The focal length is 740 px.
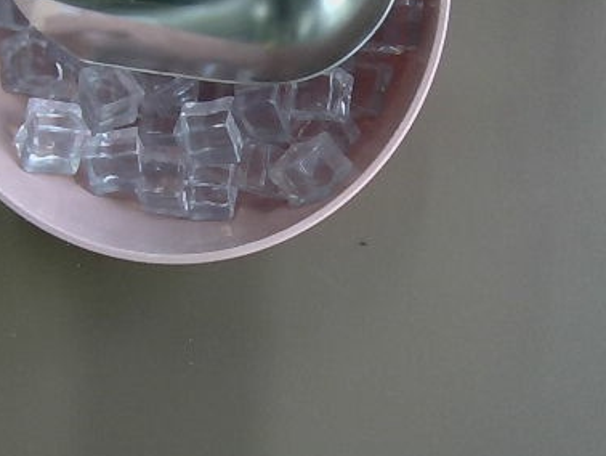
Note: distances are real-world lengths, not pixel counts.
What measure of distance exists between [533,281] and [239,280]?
0.144 metres

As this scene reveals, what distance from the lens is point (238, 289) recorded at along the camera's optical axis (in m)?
0.369

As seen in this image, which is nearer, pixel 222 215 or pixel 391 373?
pixel 222 215

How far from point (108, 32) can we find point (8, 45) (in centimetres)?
5.6

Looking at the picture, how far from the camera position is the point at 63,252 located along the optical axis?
1.235ft

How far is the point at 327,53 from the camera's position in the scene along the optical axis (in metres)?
0.269

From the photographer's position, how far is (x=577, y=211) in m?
0.353

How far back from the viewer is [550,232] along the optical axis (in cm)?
35.4

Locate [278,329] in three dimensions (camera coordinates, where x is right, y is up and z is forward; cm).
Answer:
(-1.2, -5.1, 36.7)

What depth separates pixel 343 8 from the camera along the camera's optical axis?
0.257m

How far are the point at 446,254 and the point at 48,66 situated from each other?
19.7 centimetres

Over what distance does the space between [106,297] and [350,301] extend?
122 mm

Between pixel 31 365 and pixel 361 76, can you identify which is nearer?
pixel 361 76

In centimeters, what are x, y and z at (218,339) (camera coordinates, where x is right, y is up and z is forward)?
(-4.2, -5.6, 37.0)

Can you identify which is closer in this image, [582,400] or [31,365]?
[582,400]

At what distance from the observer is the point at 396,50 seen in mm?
301

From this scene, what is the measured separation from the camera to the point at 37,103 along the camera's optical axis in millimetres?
305

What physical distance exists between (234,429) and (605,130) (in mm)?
232

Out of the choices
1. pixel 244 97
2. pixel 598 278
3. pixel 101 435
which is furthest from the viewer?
pixel 101 435

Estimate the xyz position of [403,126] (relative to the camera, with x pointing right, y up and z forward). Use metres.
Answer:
(0.036, 0.036, 0.263)

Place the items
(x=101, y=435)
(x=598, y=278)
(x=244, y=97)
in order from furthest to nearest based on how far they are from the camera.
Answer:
1. (x=101, y=435)
2. (x=598, y=278)
3. (x=244, y=97)

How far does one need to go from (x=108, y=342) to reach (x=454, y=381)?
0.174 m

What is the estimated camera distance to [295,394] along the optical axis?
0.367m
